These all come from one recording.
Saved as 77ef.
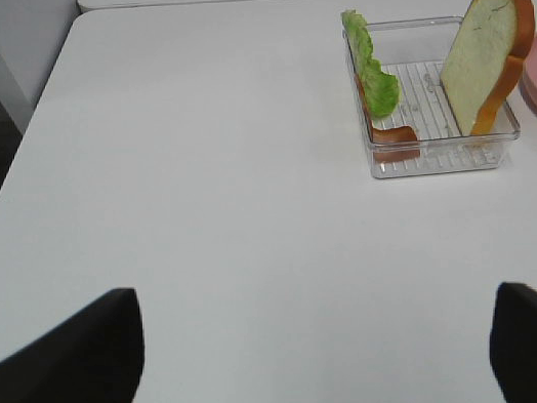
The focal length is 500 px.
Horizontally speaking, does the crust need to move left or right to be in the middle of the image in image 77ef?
left

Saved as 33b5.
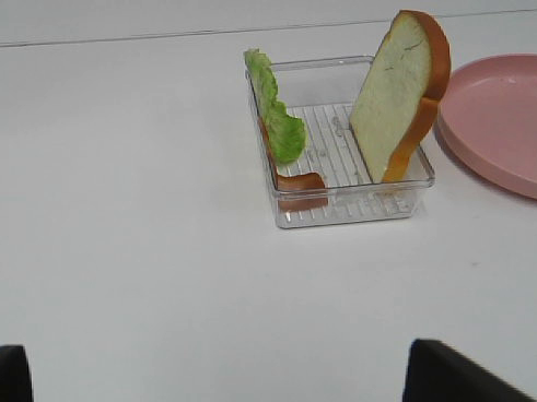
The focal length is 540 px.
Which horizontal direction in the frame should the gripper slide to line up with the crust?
right

